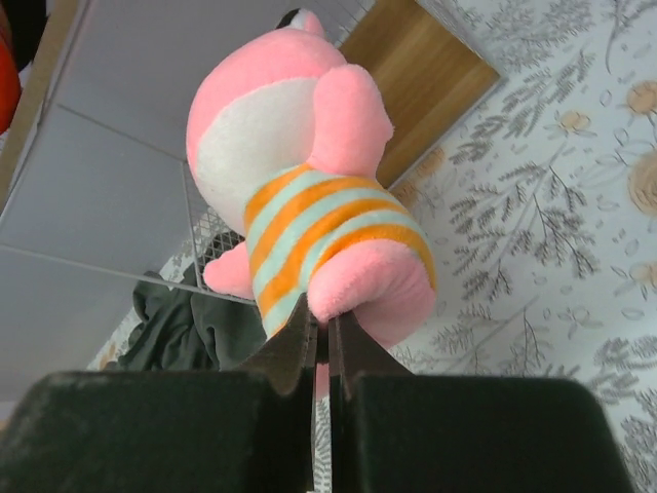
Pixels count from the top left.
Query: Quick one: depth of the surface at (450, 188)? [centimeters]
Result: The depth is 30.9 cm.
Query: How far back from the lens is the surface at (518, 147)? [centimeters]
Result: It's roughly 27.8 cm from the lens.
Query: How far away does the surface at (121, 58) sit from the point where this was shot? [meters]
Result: The depth is 0.427 m.
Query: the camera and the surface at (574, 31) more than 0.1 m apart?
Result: Yes.
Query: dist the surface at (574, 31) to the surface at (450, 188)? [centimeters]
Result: My estimate is 13.1 cm.
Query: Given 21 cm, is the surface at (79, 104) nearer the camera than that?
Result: No.
